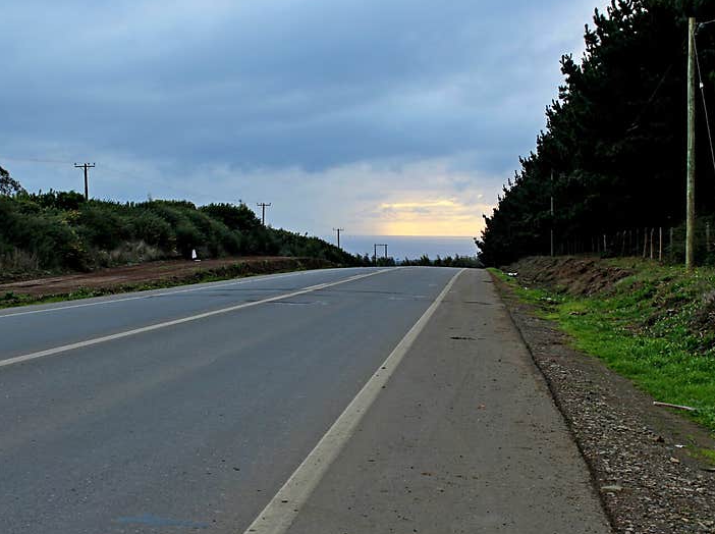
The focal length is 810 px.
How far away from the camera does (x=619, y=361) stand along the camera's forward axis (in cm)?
1206

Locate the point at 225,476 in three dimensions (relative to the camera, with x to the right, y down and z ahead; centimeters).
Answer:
(-90, 142, 543)

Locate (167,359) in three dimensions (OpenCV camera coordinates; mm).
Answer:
(-2442, 1185, 10283)

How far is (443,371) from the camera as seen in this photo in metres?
10.2

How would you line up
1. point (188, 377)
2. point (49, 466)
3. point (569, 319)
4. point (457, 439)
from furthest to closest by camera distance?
1. point (569, 319)
2. point (188, 377)
3. point (457, 439)
4. point (49, 466)

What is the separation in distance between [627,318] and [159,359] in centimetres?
1097

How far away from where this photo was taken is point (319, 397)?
8156 mm

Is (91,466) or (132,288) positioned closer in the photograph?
(91,466)

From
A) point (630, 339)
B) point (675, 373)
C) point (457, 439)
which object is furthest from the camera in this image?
point (630, 339)

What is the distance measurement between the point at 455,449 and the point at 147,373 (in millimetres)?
4260

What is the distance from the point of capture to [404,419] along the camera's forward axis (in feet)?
24.2

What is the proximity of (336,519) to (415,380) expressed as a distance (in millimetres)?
4818

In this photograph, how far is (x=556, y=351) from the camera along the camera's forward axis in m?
13.1

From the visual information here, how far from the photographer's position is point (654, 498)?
5.36 meters

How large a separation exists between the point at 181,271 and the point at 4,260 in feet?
23.5

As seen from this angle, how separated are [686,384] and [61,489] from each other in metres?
7.75

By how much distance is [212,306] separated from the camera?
59.6ft

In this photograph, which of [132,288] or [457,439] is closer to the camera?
[457,439]

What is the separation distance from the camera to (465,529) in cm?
456

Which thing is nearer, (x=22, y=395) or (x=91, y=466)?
(x=91, y=466)

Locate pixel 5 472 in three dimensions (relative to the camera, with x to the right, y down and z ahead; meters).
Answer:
(-2.35, 1.37, 5.29)

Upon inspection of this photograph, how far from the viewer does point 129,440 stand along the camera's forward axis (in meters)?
6.20

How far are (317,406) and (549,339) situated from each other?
25.9ft
